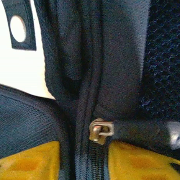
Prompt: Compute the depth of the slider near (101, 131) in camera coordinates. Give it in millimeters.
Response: 79 mm.

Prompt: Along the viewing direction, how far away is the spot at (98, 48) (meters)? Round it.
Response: 0.08 m.

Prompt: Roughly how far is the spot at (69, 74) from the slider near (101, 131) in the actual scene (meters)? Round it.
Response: 0.04 m.

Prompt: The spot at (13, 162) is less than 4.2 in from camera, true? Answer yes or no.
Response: Yes.

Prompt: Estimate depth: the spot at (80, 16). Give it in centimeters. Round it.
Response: 7 cm.

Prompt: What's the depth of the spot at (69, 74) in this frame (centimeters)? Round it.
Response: 8 cm.

